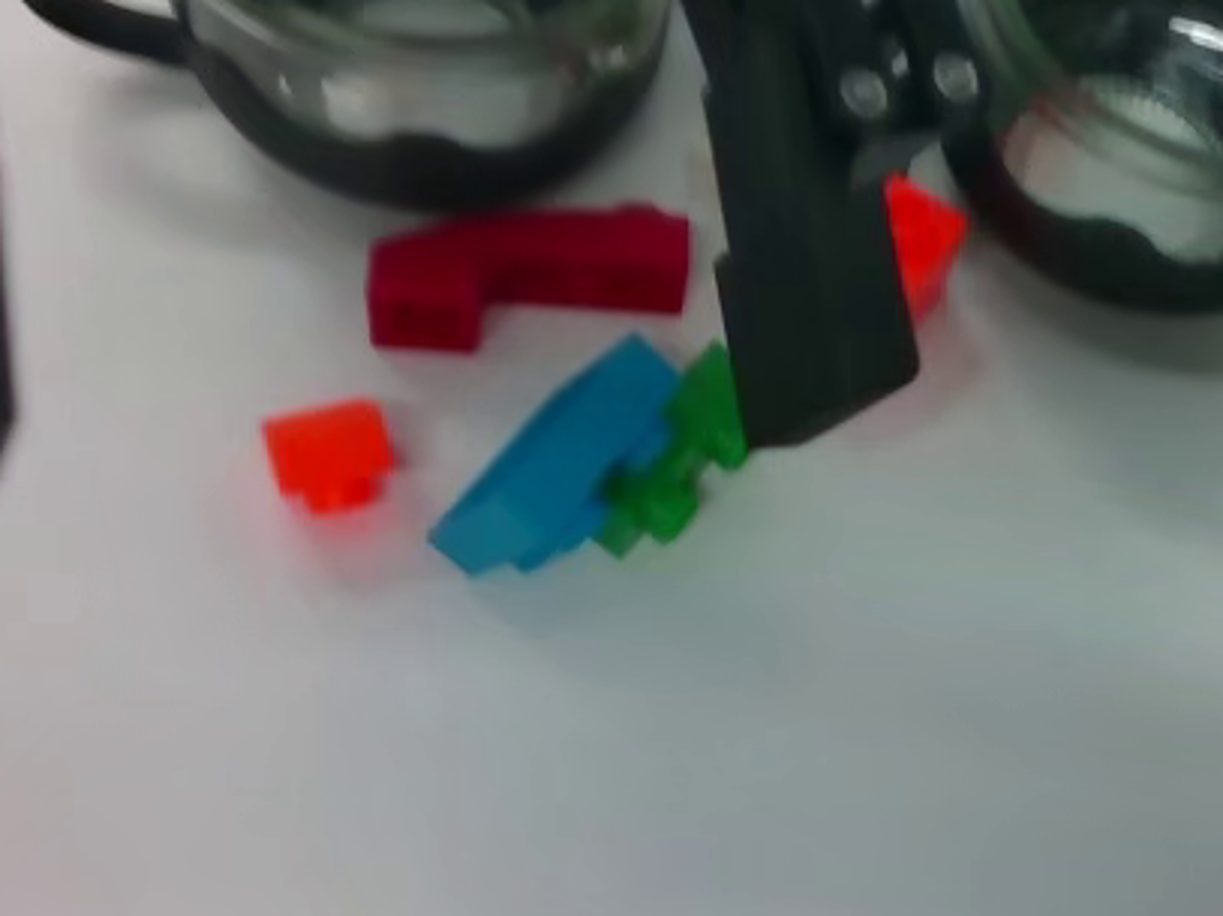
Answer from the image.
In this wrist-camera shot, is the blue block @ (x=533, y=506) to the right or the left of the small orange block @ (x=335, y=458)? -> right
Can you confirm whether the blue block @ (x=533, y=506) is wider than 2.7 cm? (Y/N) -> N
